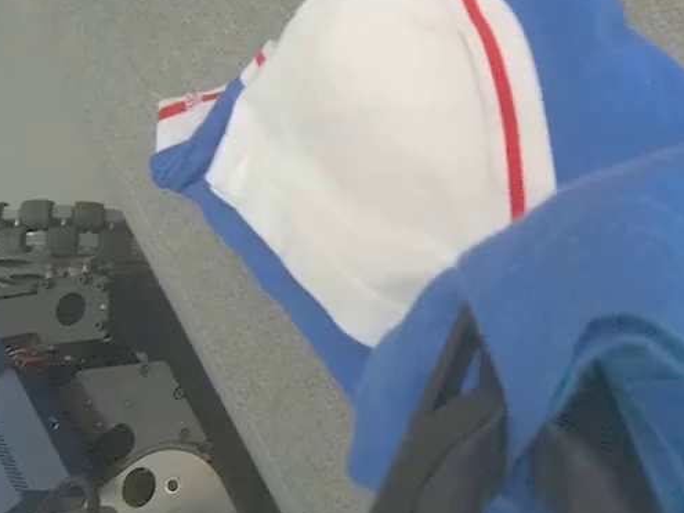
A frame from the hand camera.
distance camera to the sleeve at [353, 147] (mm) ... 231
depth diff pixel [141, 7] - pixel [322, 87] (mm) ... 82
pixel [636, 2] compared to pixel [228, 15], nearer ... pixel [636, 2]
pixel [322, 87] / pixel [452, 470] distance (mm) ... 183
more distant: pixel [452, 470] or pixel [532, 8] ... pixel [532, 8]
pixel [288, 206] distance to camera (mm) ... 246
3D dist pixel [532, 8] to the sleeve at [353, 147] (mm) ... 75
